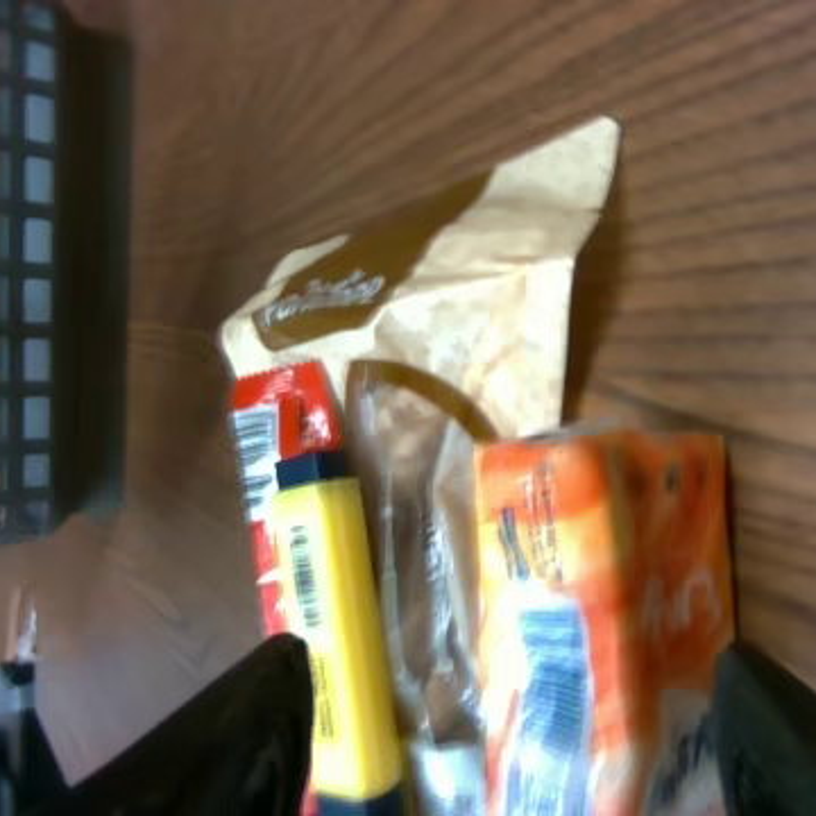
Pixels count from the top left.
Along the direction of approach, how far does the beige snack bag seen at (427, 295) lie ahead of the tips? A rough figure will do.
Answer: about 96 millimeters
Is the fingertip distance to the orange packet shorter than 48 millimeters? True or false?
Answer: true
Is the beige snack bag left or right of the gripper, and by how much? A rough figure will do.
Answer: 22 millimeters to the left
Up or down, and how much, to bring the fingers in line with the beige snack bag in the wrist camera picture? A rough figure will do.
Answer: 23 millimeters up
